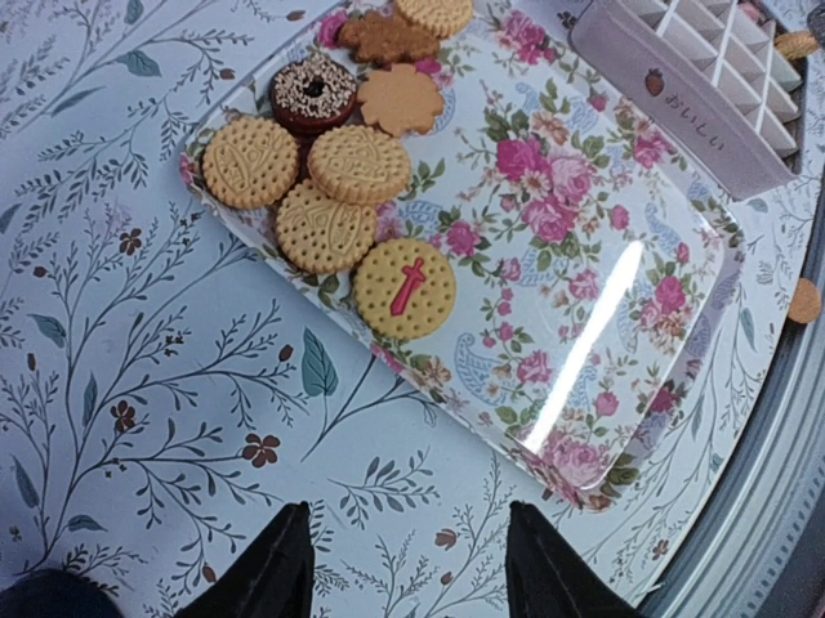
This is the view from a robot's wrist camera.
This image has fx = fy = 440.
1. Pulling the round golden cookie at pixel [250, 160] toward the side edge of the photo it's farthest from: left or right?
Right
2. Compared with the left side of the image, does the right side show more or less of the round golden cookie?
Less
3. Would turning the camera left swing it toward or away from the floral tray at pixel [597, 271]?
Away from
